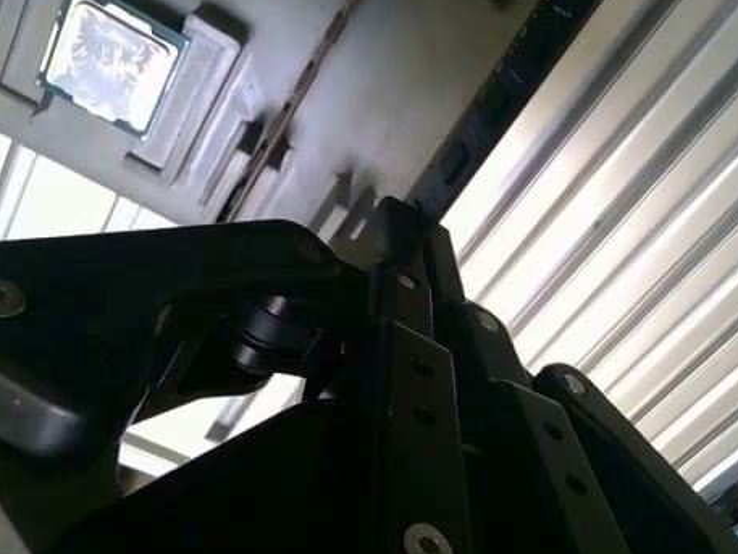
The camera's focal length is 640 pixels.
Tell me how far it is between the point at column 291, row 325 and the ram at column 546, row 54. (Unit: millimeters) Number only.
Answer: 79
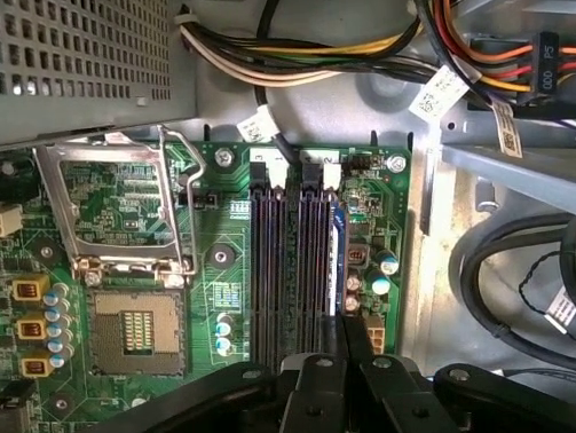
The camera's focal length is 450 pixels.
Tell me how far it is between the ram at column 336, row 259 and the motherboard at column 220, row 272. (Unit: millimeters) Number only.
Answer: 51
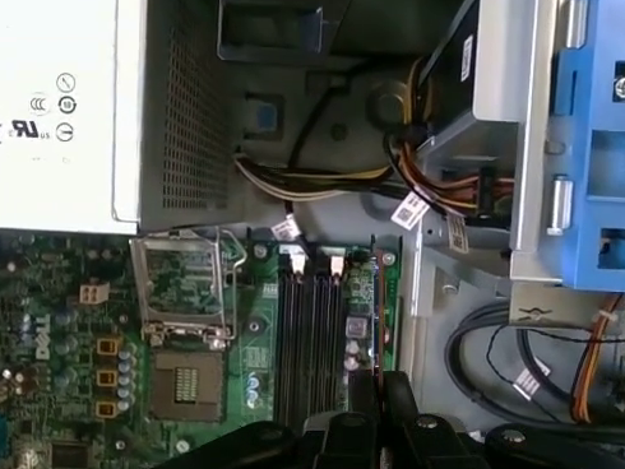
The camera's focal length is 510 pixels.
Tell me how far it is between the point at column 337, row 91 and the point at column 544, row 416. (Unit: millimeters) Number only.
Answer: 226
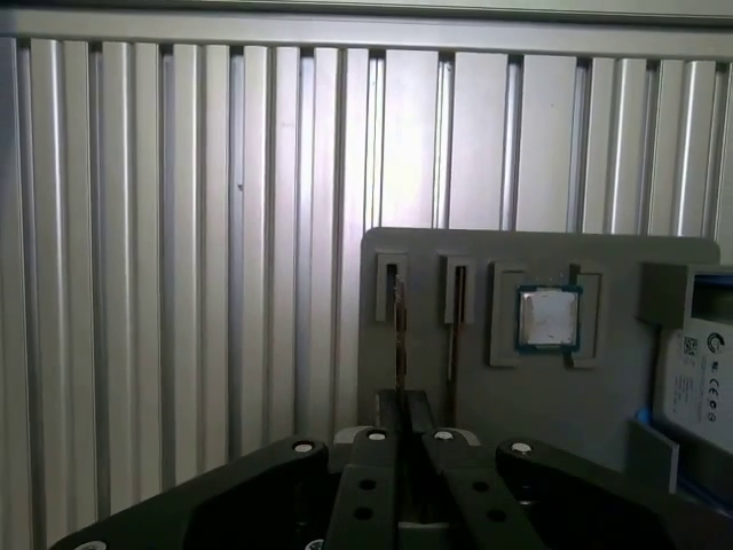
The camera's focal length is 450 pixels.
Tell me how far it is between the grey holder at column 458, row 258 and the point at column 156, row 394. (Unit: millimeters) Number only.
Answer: 193
